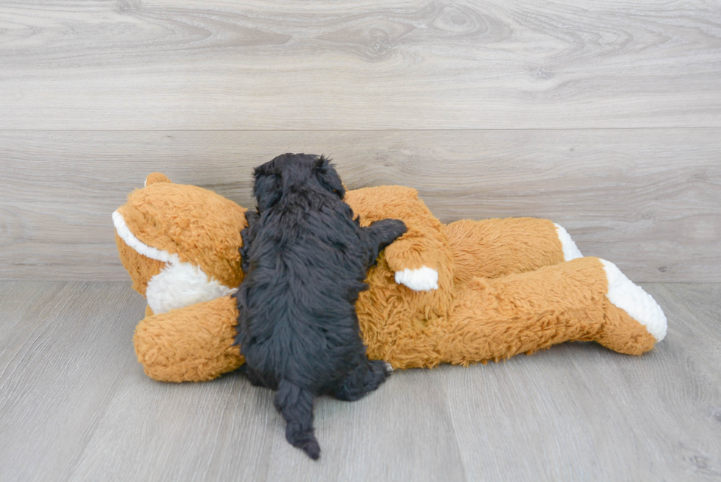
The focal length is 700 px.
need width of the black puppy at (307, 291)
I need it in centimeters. 13 centimeters
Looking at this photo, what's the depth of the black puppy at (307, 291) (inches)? 28 inches
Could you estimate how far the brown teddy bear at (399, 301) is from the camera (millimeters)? 778 millimeters
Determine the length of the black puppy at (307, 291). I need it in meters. 0.31 meters
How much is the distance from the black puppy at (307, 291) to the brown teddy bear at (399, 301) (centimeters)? 12 centimeters
